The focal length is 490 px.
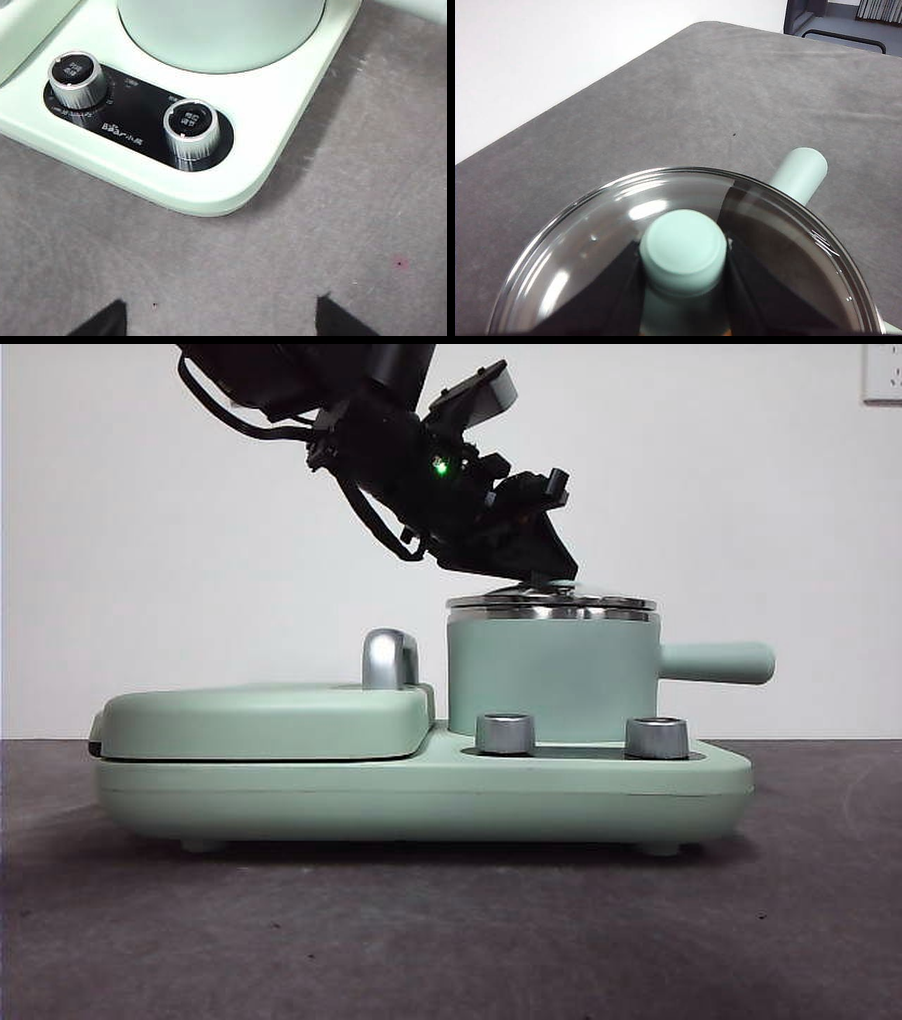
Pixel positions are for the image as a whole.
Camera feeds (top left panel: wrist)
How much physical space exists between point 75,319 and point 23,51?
0.600ft

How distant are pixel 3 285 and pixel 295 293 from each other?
0.192 m

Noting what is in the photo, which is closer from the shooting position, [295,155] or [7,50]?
[7,50]

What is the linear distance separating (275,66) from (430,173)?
0.136 m

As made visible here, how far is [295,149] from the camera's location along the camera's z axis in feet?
1.211

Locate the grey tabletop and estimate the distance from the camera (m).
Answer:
(404,265), 0.319 m

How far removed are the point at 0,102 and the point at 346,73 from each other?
0.263 meters

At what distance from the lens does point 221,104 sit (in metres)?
0.323

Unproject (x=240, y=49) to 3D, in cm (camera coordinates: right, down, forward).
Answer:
(1.1, -7.6, 32.0)

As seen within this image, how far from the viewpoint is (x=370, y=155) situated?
1.196 ft

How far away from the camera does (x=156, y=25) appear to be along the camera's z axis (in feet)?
1.037

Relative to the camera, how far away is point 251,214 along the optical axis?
13.44 inches

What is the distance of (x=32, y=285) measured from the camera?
1.043ft

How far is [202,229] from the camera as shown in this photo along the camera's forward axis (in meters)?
0.336

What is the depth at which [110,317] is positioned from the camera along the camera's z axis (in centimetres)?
10.7

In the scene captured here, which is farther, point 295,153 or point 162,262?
point 295,153

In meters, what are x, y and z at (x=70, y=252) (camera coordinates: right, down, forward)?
(-0.104, 0.057, 0.330)
